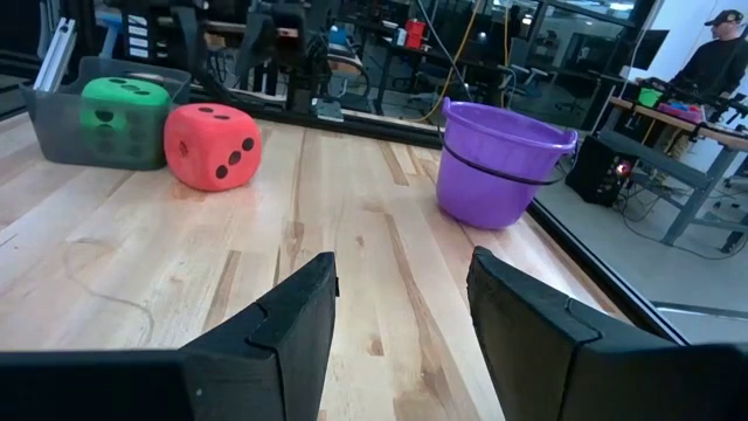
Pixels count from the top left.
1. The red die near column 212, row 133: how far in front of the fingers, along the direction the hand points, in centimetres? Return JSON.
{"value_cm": 30.6}
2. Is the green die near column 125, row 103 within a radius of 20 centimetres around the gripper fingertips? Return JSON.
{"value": false}
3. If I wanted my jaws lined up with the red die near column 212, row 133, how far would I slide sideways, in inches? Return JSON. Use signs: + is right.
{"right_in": -7.0}
